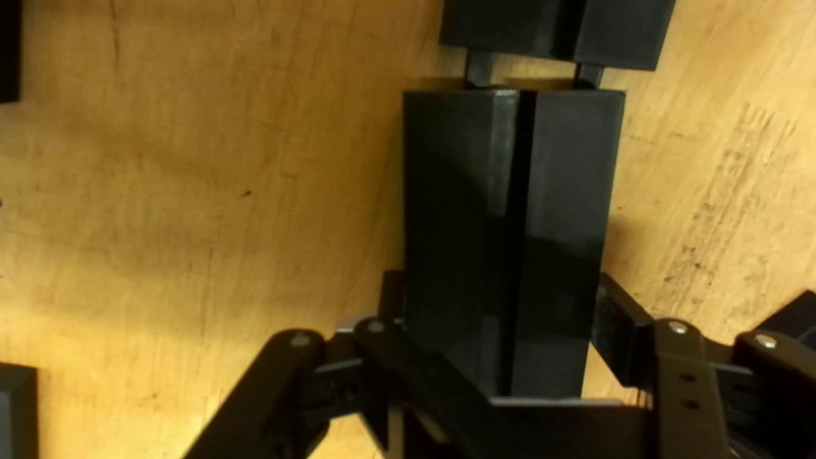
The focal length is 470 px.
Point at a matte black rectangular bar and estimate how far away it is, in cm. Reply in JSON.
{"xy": [576, 132], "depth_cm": 12.9}
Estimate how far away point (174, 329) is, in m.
0.173
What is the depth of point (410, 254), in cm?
13.8
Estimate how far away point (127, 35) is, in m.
0.139
